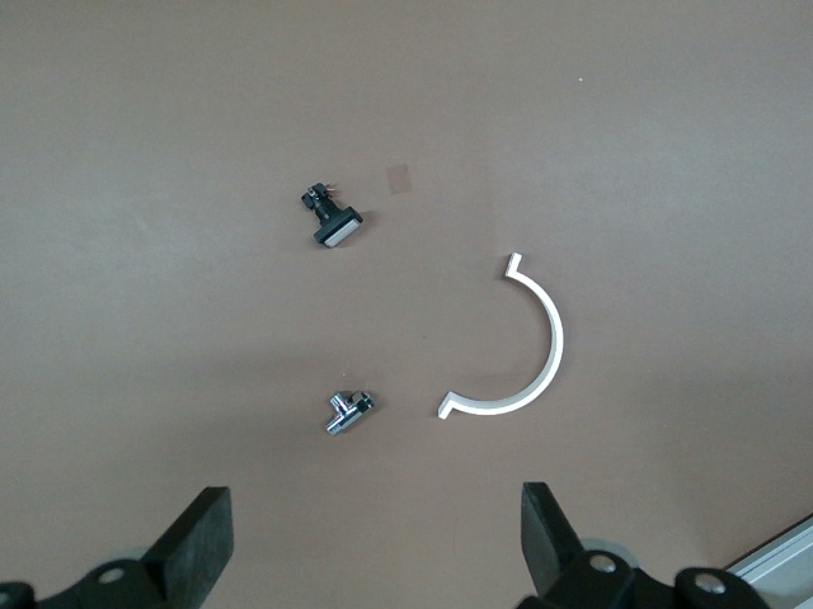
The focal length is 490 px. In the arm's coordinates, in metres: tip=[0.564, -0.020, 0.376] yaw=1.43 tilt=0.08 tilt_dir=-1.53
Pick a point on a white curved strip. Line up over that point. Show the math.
White curved strip: pixel (557, 341)
Spot straight below the gripper: (427, 331)
Error right in the image ≈ 0.137 m
Error up in the image ≈ -0.010 m
Image right, in the arm's axes = (cos(yaw), sin(yaw)) = (cos(1.43), sin(1.43)) = (0.140, 0.990)
Image up, in the arm's axes = (-sin(yaw), cos(yaw)) = (-0.990, 0.140)
Move = error right · image right + error up · image up = 0.137 · (0.140, 0.990) + (-0.010) · (-0.990, 0.140) = (0.029, 0.134) m
Target = tip + move = (0.564, -0.020) + (0.029, 0.134) = (0.593, 0.114) m
Length of the move = √(0.029² + 0.134²) = 0.137 m
Lined up to begin with (within 0.02 m)? 0.137 ≥ 0.02, so no
